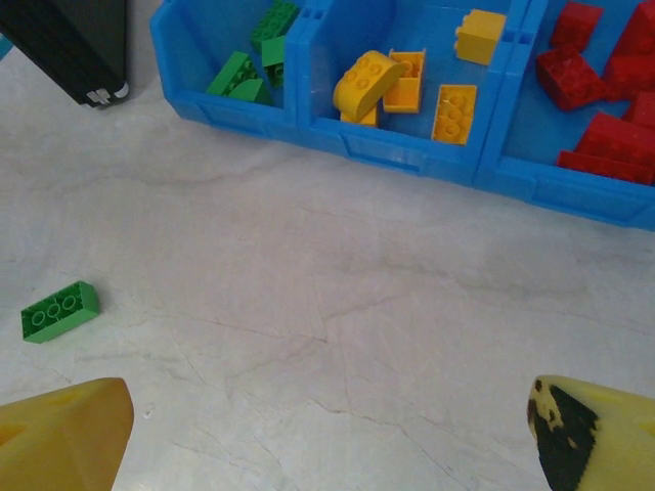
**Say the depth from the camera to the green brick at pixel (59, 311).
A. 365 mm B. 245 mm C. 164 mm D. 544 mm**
A

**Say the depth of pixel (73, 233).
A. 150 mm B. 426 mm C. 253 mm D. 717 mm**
B

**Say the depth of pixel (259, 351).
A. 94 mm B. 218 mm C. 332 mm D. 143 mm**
C

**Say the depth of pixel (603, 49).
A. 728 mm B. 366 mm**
B

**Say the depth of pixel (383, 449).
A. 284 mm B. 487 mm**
A

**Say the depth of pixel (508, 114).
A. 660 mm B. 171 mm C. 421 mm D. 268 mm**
D

